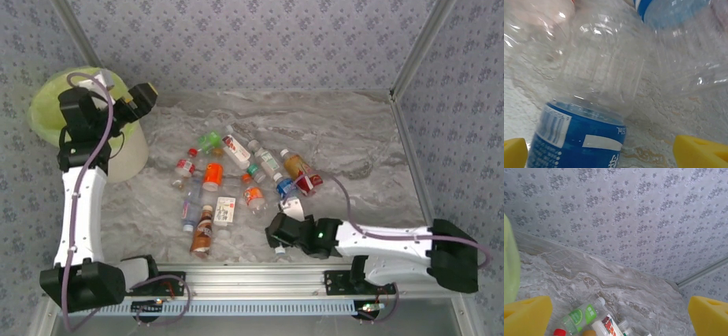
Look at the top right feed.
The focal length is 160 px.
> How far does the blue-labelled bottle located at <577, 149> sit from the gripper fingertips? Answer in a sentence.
The Euclidean distance from the gripper fingertips to the blue-labelled bottle located at <577, 149> is 0.014 m.
